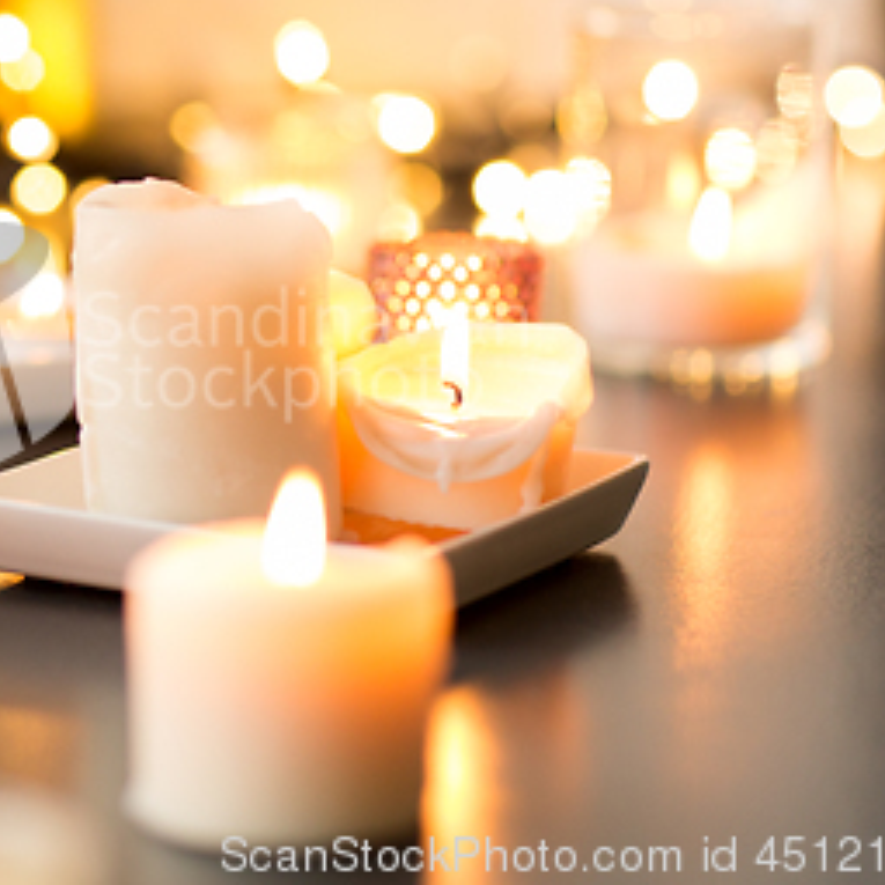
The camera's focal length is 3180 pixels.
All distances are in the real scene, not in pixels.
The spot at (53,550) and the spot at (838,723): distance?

20.8 cm.

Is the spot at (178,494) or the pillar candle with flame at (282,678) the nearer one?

The pillar candle with flame at (282,678).

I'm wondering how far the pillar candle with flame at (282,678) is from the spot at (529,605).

20.3 cm.

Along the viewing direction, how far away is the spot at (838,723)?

75.9 cm.

